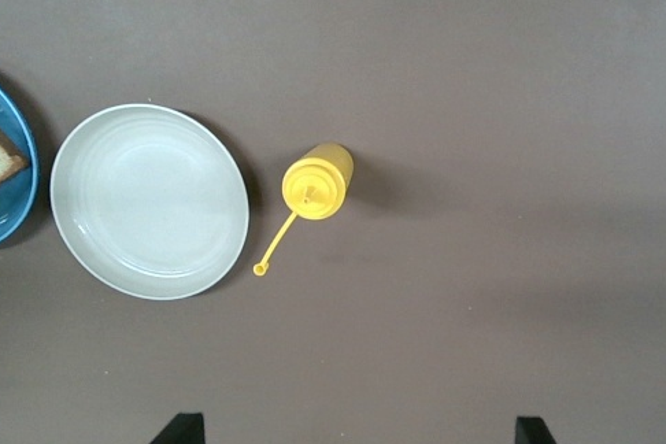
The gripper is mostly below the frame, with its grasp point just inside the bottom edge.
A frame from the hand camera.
Relative to the jaws, the side-to-side position of the yellow plastic bottle at (318, 178) is 46 millimetres left.
The along-axis distance from the fingertips to the yellow plastic bottle at (318, 178) works out to 234 millimetres.
